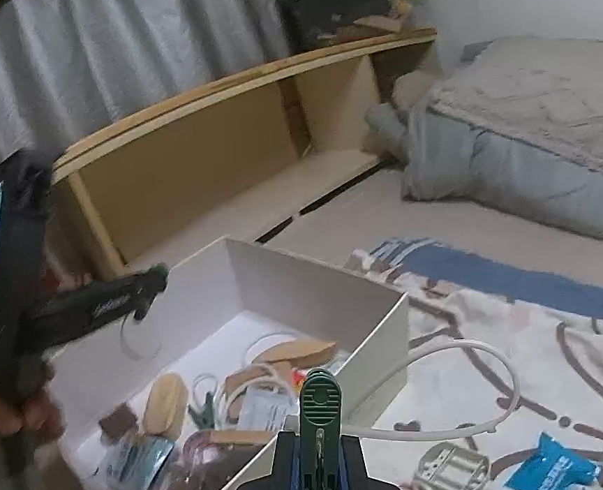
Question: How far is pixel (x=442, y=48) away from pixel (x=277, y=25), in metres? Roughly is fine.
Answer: As the crow flies, pixel (x=442, y=48) to pixel (x=277, y=25) is 0.46m.

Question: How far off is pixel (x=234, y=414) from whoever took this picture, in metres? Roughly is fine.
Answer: From the viewpoint of this photo, pixel (x=234, y=414) is 0.40m away.

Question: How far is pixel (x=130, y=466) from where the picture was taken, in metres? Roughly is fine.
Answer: In this image, the depth of pixel (x=130, y=466) is roughly 0.36m.

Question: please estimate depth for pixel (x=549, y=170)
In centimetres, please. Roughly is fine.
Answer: Relative to the camera, pixel (x=549, y=170) sits at a depth of 64cm.

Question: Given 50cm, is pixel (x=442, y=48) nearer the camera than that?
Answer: No

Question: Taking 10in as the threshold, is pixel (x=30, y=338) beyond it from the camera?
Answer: No

